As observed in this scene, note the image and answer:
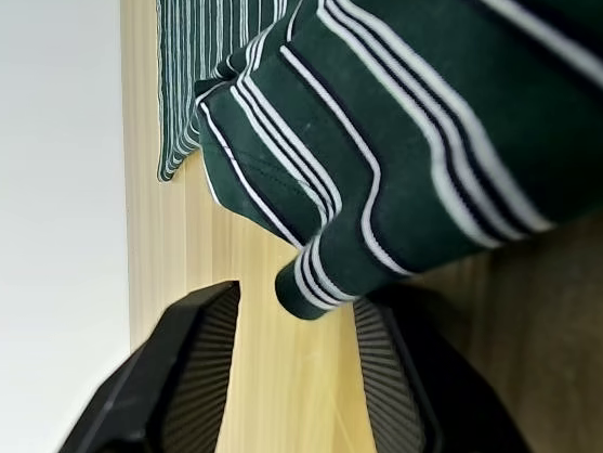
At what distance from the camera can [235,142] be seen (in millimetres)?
123

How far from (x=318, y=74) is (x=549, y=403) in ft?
0.31

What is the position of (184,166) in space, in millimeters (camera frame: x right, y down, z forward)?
(-96, -49, 271)

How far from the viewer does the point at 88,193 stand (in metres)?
0.58

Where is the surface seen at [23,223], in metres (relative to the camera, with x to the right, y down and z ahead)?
(-0.462, -0.004, 0.532)

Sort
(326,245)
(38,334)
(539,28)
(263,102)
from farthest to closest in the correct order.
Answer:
(38,334) > (263,102) > (326,245) > (539,28)

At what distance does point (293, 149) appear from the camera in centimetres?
10.4

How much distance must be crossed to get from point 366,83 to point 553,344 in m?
0.07

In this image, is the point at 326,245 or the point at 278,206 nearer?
the point at 326,245

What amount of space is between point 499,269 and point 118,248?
660 millimetres

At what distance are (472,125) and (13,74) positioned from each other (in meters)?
0.70

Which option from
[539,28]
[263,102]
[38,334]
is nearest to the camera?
[539,28]

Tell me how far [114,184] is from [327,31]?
61.4 centimetres

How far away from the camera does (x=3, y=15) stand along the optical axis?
0.50 metres

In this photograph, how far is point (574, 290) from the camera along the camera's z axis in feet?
0.21

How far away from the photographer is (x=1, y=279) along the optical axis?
0.52m

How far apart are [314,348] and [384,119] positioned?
91 millimetres

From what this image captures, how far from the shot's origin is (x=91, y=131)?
22.59 inches

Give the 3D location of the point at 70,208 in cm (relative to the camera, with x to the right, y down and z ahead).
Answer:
(-40.5, -3.1, 56.7)

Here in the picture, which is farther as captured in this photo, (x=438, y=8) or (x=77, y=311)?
(x=77, y=311)

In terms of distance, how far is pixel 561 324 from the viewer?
0.220 ft

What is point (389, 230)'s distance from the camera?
0.07 meters
